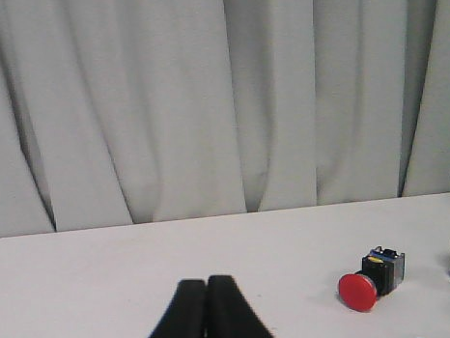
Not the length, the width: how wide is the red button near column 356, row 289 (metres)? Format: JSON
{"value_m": 0.039}

